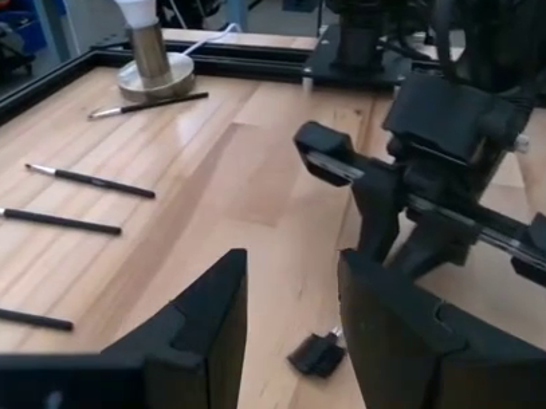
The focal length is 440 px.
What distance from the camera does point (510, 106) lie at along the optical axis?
0.223m

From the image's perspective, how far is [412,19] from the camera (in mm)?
481

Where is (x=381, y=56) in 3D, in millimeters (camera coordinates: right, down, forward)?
(129, -176, 519)

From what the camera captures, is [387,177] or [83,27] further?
[83,27]

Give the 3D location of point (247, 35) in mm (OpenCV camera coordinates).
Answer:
(-40, -258, 656)

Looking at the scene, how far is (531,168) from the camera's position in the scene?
389 millimetres

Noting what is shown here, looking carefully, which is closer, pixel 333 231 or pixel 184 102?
pixel 333 231

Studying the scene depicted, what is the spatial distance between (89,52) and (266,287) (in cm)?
48.8

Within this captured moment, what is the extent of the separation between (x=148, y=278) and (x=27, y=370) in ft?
0.876

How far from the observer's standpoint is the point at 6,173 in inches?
15.37

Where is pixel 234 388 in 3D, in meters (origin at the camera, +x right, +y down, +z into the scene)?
(-0.008, 0.036, 0.085)

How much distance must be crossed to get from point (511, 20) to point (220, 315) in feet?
0.727

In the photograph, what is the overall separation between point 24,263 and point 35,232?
0.034 m

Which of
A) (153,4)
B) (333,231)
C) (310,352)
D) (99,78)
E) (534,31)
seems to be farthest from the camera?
(99,78)

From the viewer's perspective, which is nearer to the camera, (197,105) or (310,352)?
(310,352)

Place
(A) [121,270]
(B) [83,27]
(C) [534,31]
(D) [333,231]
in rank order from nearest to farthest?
1. (C) [534,31]
2. (A) [121,270]
3. (D) [333,231]
4. (B) [83,27]

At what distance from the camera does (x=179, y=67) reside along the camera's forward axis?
530mm

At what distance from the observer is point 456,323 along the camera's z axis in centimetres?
6.9

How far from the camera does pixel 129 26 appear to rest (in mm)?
482

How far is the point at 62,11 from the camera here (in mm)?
2592

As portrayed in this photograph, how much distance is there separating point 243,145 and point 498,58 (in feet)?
0.806

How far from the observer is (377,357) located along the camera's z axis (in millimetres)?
82

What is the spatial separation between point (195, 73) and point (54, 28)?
248.6 cm
